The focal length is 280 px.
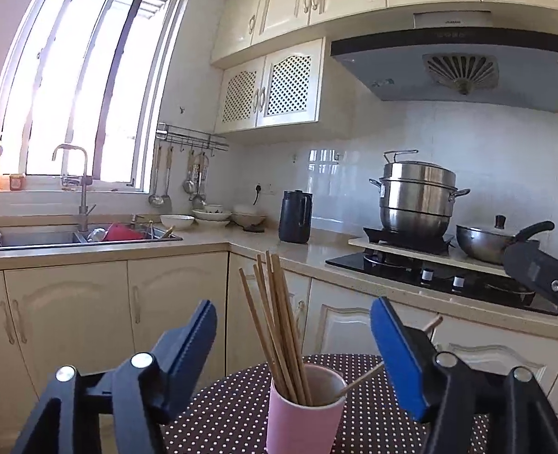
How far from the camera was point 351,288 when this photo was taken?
764 millimetres

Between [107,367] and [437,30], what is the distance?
4.923 ft

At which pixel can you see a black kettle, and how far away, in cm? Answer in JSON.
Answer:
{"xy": [296, 216], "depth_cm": 120.6}

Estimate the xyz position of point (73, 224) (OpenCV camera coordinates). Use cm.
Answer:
(-91.3, -1.5, 101.3)

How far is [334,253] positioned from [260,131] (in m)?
0.767

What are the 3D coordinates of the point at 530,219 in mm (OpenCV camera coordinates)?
(1005, -36, 802)

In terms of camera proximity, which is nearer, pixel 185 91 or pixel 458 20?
pixel 458 20

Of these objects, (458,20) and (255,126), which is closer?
(458,20)

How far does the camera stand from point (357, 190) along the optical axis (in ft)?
4.448

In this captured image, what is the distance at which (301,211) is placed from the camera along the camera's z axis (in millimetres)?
1205

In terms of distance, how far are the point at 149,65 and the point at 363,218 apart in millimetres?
1436

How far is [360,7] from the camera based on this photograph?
0.824 meters

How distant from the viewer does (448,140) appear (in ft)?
3.380

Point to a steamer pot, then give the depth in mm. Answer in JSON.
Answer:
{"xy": [419, 199], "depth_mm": 817}

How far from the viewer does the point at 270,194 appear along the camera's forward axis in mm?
1730

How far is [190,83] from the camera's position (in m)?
1.400

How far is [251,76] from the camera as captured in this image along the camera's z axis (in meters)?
1.380

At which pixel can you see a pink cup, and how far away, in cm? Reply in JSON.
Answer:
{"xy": [305, 421], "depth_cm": 21.9}

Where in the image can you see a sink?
[78, 238]

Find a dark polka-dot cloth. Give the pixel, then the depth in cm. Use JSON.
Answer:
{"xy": [226, 453], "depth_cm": 24.7}

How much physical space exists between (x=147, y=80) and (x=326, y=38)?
97.1 cm

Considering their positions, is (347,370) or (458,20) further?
(458,20)
